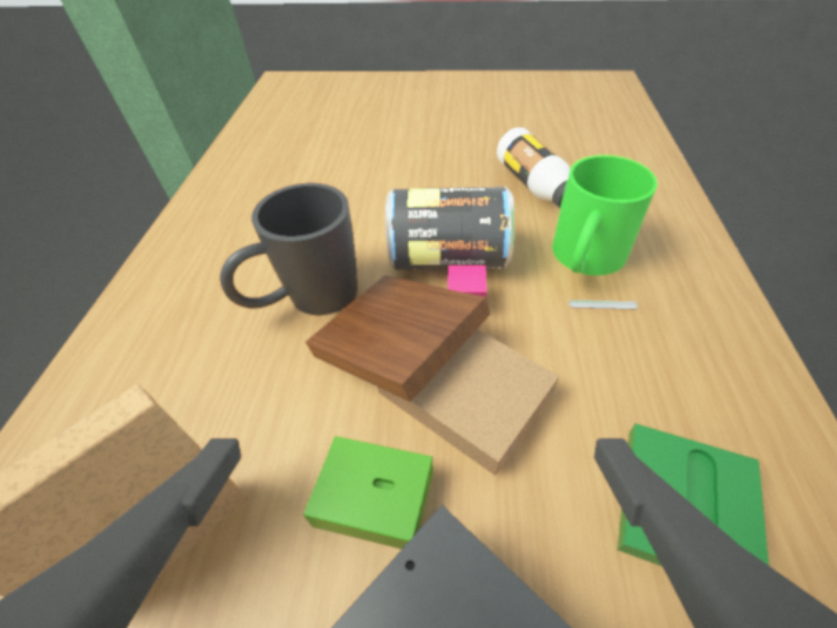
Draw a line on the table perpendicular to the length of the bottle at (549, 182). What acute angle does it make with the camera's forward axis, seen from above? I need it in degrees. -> 68
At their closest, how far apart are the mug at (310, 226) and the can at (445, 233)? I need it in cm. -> 2.7
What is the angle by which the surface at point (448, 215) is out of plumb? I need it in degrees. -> 57
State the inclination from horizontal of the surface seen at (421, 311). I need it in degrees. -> 20
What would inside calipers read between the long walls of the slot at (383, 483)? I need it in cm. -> 0.6
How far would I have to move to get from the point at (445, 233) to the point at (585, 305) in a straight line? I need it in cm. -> 13.9
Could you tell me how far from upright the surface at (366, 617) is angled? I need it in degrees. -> 90
